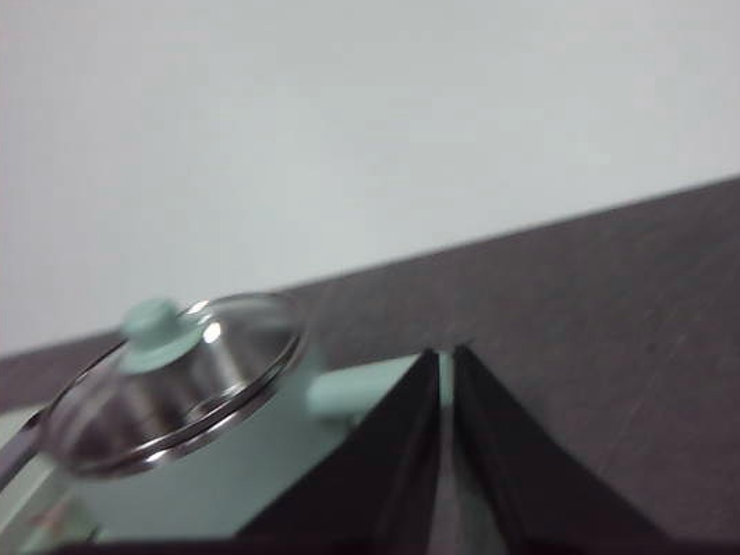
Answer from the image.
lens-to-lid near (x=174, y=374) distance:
34.3 centimeters
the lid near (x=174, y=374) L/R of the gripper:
left
